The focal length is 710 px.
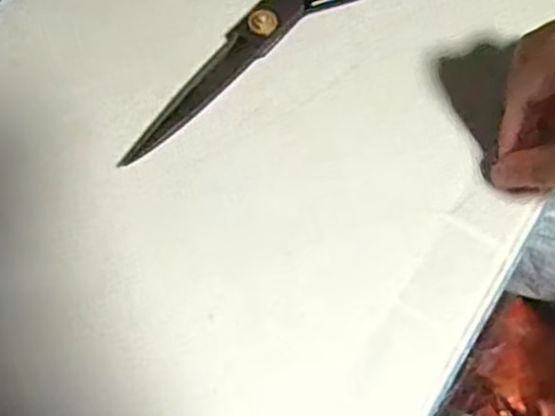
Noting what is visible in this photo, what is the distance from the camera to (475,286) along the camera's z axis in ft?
1.12

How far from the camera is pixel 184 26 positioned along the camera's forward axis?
425mm

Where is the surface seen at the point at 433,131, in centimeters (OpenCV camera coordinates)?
(8.3, -4.1, 37.7)

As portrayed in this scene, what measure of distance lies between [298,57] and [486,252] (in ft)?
0.49

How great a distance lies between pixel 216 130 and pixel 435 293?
142 millimetres

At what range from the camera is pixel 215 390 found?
32.7 centimetres

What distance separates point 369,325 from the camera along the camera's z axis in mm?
337

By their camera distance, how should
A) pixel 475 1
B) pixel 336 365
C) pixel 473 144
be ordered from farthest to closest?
1. pixel 475 1
2. pixel 473 144
3. pixel 336 365

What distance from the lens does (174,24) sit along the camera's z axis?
16.75 inches

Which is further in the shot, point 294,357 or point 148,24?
point 148,24

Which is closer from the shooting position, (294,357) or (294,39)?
(294,357)

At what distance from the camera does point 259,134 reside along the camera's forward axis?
0.38 meters

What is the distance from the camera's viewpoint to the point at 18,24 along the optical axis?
426 millimetres

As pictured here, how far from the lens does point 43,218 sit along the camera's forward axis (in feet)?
1.20

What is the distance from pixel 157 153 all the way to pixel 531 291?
54.6 cm

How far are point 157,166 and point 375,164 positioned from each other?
0.11 metres

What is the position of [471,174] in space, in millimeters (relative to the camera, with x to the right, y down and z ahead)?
(99, -17, 363)

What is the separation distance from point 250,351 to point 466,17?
0.742ft

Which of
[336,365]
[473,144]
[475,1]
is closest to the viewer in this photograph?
[336,365]

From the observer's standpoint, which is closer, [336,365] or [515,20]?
[336,365]

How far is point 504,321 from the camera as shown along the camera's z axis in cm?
81.3

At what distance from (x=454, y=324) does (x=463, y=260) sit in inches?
1.23

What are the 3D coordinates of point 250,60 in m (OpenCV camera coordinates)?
(-0.015, -0.083, 0.396)
